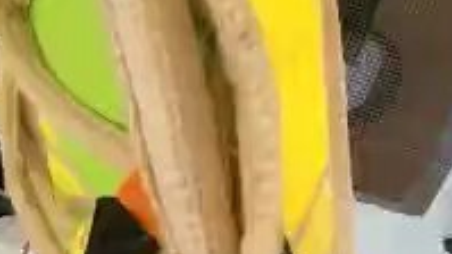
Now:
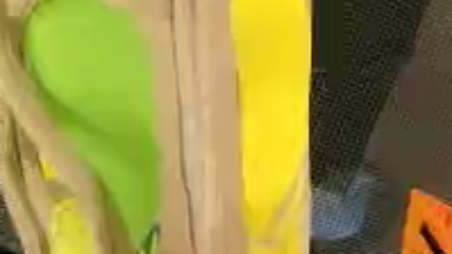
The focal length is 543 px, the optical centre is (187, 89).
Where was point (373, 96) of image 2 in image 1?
out of view
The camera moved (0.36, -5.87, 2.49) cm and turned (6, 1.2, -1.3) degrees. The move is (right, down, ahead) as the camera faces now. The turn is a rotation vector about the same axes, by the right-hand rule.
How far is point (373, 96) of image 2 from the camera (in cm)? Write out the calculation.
Match in image 1: out of view, so can't triangulate
Depth: about 44.3 cm
